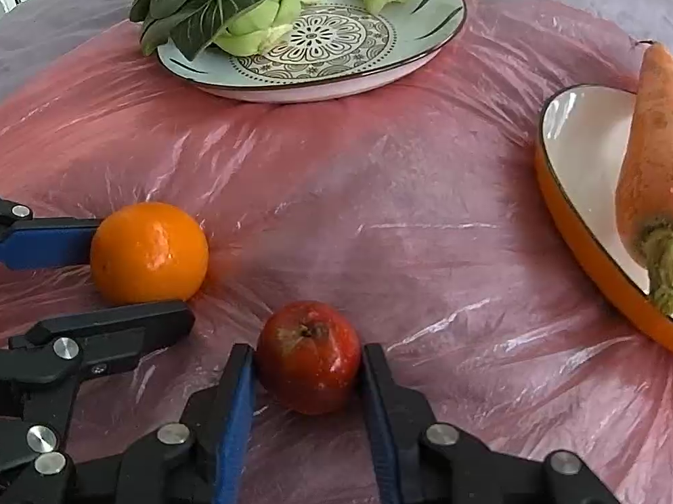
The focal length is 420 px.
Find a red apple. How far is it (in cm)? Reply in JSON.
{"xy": [309, 348], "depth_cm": 10.2}
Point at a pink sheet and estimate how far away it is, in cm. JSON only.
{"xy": [395, 204], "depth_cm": 15.3}
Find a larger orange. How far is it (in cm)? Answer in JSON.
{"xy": [150, 253], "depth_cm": 12.2}
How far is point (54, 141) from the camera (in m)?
0.18
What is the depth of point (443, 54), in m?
0.21
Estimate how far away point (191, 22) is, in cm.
17.8
